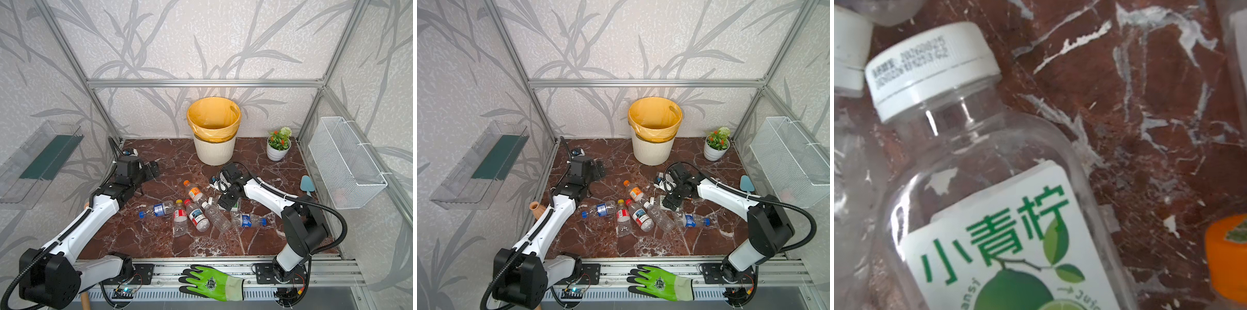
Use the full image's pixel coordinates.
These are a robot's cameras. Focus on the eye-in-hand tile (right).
the lime-label bottle seen at (1026, 269) depth value (cm) ... 12
the lime-label bottle seen at (1026, 269)–the spot at pixel (1011, 94) distance (cm) ... 6
farther object (the spot at pixel (838, 279) | the spot at pixel (958, 15)) ... spot at pixel (958, 15)
